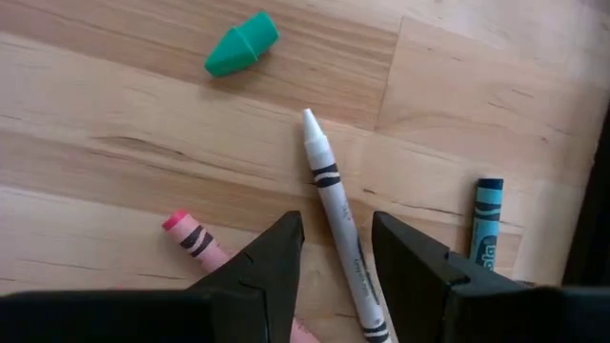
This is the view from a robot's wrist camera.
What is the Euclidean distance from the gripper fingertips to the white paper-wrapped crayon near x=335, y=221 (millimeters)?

About 7 millimeters from the white paper-wrapped crayon near x=335, y=221.

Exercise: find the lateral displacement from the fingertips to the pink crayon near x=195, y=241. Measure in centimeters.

Best guess: 4.6 centimeters to the left.

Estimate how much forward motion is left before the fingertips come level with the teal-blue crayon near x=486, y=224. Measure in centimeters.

Close to 0.5 centimeters.

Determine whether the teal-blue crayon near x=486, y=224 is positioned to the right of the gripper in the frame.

Yes.

